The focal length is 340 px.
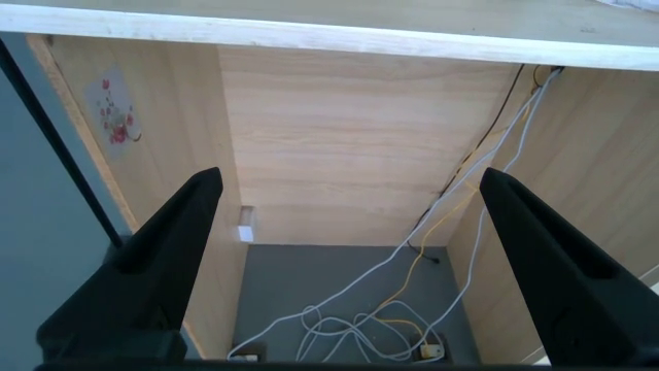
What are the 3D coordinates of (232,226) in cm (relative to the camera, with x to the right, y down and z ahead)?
(-29.4, 7.7, 101.6)

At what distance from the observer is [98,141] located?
27.3 cm

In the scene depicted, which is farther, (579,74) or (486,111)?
(486,111)

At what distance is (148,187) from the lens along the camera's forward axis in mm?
378

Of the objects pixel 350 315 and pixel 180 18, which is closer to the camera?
pixel 180 18

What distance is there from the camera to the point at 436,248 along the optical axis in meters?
1.368

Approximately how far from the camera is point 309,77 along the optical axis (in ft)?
2.751

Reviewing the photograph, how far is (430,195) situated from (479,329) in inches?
18.32

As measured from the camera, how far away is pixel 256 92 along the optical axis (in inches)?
33.71

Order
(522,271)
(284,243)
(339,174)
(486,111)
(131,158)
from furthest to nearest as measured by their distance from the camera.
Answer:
(284,243) > (339,174) > (486,111) > (131,158) > (522,271)

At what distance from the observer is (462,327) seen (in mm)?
1201

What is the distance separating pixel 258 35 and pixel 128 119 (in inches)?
7.44

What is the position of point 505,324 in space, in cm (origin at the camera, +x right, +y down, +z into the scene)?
(50.3, 35.9, 101.6)

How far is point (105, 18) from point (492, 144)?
101.2 cm

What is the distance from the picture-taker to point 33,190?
1.335m

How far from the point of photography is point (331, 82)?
85.2 cm

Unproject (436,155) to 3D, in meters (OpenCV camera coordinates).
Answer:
(0.314, -0.136, 1.045)

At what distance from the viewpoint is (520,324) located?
0.952 metres

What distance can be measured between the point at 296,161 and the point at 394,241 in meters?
0.558

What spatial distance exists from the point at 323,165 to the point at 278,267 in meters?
0.445

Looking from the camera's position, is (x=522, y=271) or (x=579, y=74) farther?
(x=579, y=74)

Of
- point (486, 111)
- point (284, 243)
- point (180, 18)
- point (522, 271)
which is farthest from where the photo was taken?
point (284, 243)

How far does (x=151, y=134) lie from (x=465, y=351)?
115.3cm
